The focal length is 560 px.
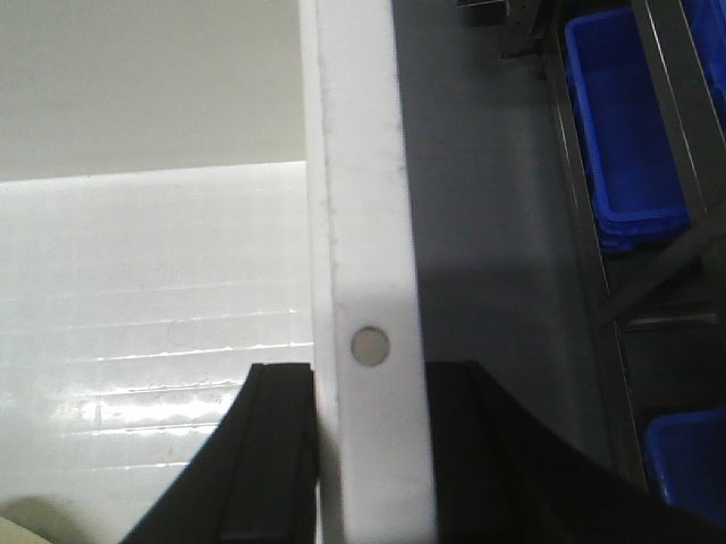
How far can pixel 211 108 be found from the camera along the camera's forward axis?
0.830 feet

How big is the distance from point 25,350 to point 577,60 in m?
1.151

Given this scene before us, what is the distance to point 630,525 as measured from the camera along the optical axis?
0.207 feet

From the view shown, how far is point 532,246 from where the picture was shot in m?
1.174

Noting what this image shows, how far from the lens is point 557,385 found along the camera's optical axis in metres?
1.059

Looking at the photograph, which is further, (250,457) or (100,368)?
(100,368)

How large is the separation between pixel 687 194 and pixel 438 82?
2.729ft

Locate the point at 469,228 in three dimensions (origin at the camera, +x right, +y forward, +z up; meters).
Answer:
(0.237, 1.218, 0.051)

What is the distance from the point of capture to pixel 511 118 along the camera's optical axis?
131.4 cm

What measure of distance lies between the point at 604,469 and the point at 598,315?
1.029 meters

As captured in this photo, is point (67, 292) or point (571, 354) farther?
point (571, 354)

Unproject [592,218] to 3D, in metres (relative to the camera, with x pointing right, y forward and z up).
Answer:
(0.452, 1.093, 0.065)

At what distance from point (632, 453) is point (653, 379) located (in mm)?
237

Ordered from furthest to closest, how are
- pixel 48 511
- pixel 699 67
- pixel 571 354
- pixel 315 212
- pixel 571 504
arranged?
pixel 571 354, pixel 699 67, pixel 48 511, pixel 315 212, pixel 571 504

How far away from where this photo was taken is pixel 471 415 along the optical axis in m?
0.092

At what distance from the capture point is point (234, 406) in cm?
9.6

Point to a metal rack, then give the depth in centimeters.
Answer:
(658, 272), 78.3 centimeters

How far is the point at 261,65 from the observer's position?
249mm
